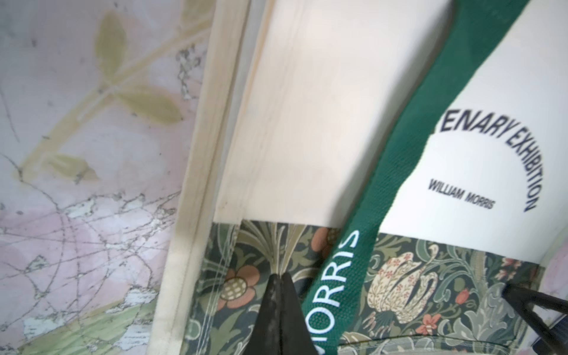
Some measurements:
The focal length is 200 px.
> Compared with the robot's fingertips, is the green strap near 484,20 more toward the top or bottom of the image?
top
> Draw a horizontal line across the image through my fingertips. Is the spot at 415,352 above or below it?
below
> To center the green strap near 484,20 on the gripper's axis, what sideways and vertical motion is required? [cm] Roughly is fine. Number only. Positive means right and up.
[8, 10]
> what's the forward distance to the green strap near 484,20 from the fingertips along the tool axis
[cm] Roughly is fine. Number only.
3
